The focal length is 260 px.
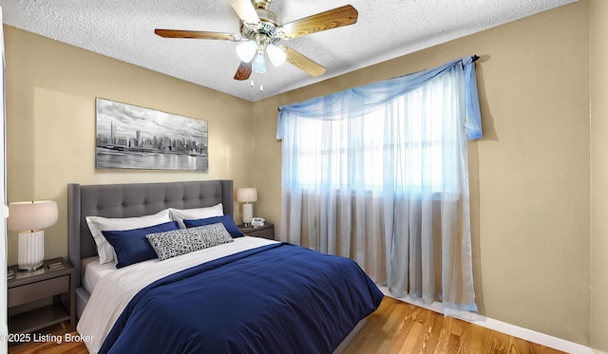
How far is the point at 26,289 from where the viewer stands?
192 centimetres

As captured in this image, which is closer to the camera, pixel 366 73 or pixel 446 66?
pixel 446 66

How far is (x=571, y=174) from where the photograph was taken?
1922mm

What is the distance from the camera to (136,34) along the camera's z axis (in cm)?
230

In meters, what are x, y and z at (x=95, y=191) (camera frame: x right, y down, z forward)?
(-2.00, 0.14, 2.53)

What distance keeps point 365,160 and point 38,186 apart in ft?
10.0

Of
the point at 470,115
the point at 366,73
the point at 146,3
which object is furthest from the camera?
the point at 366,73

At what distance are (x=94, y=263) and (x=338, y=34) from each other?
9.70 feet

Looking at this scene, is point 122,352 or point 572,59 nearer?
point 122,352

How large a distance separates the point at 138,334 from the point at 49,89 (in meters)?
2.34

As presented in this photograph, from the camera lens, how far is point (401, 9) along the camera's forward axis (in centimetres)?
200

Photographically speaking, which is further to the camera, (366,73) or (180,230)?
(366,73)

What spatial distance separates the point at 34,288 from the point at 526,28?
4257 mm

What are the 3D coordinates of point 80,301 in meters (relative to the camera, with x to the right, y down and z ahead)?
(-1.85, 1.03, 2.18)

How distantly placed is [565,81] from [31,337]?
4450mm

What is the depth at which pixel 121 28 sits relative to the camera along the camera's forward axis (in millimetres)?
2217

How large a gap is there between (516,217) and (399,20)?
185 centimetres

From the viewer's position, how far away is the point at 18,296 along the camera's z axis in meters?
1.89

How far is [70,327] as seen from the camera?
7.04ft

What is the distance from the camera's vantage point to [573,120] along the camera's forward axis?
1.91 metres

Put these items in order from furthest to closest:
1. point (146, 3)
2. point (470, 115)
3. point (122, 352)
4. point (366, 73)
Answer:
point (366, 73)
point (470, 115)
point (146, 3)
point (122, 352)

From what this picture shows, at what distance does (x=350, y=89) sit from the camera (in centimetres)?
303

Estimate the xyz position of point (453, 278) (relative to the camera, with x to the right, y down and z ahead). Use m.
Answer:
(1.33, 0.90, 2.35)
